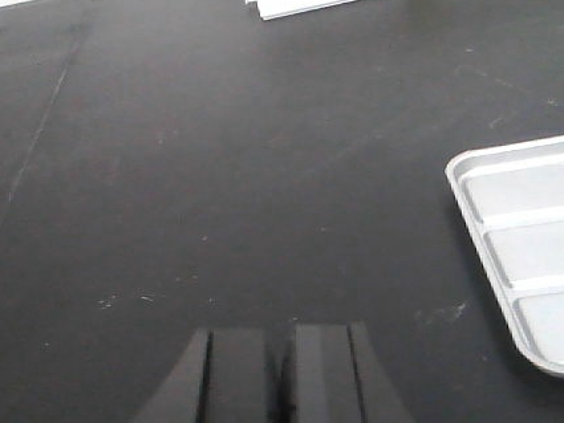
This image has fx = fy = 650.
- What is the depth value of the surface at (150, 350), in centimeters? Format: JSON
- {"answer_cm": 30.1}
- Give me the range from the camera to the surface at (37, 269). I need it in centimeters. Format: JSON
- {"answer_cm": 36.5}
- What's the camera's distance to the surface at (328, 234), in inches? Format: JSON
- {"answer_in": 13.4}
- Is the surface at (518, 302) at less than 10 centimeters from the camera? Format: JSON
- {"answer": false}
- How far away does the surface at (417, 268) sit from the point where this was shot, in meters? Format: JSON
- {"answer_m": 0.308}
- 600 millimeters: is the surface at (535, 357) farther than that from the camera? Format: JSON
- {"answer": false}
